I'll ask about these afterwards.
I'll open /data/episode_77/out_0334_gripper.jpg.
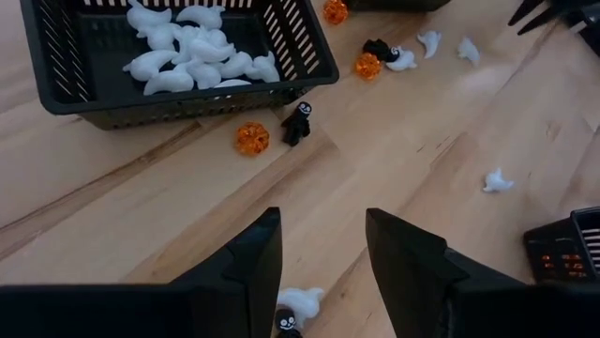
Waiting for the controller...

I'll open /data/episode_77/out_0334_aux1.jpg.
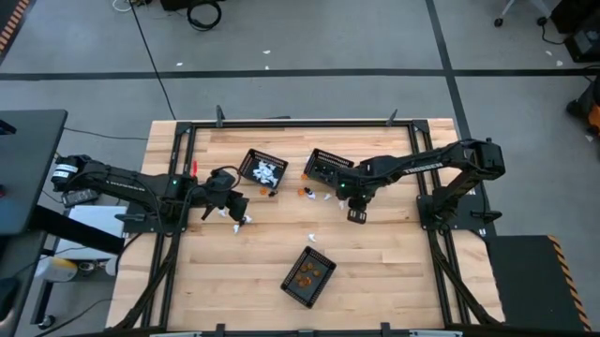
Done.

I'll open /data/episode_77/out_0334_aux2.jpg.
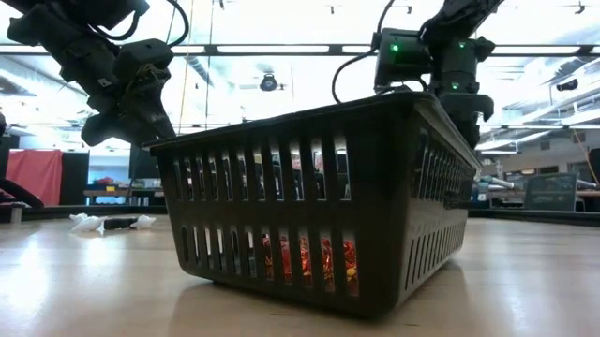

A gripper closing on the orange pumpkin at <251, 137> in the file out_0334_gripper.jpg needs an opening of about 0.02m.
